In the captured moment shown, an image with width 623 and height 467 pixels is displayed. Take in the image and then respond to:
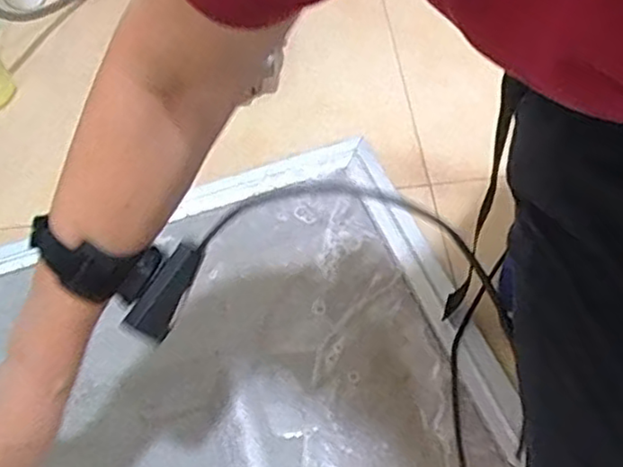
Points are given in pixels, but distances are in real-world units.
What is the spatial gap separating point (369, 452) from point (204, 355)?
0.588ft

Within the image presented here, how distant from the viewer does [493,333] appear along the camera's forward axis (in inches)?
25.89

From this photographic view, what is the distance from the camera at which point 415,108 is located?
85.0 centimetres

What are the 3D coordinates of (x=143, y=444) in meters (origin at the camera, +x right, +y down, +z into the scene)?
(-0.152, 0.189, 0.611)

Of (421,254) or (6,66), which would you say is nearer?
(421,254)

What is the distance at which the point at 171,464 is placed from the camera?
60.2 centimetres

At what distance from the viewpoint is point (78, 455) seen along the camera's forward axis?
596 mm

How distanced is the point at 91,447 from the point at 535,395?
40.3 cm

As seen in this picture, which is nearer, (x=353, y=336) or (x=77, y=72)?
(x=353, y=336)

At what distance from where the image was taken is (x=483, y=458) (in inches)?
23.30

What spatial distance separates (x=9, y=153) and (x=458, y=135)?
57.4 centimetres

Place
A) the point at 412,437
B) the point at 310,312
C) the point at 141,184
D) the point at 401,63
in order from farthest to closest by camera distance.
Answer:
1. the point at 401,63
2. the point at 310,312
3. the point at 412,437
4. the point at 141,184

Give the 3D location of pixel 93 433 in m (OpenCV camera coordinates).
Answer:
(-0.196, 0.179, 0.606)

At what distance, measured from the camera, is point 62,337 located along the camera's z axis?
419mm

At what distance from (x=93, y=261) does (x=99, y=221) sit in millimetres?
28

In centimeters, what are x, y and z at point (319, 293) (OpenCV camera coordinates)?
(0.8, 6.1, 69.5)

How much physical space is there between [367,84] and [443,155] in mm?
144

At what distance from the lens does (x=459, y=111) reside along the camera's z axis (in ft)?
2.764

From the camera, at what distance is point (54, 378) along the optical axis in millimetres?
426

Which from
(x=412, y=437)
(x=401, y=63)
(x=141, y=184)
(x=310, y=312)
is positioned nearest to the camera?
(x=141, y=184)

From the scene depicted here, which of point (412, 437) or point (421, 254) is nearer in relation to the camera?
point (412, 437)

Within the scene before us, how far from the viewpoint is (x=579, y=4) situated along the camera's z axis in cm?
21.7

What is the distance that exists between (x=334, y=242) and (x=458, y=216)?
14.4 cm
